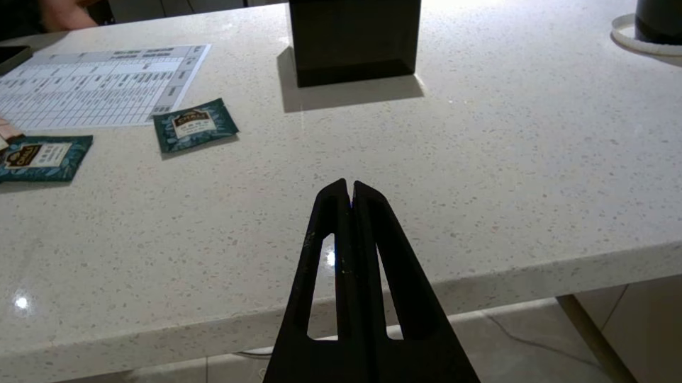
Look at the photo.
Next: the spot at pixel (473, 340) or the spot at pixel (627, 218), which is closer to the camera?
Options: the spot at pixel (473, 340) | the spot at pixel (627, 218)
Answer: the spot at pixel (627, 218)
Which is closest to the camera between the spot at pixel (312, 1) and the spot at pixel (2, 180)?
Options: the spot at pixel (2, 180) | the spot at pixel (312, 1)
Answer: the spot at pixel (2, 180)
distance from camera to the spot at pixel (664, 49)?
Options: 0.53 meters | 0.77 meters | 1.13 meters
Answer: 0.53 meters
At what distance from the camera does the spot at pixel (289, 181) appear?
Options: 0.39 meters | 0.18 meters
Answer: 0.39 meters
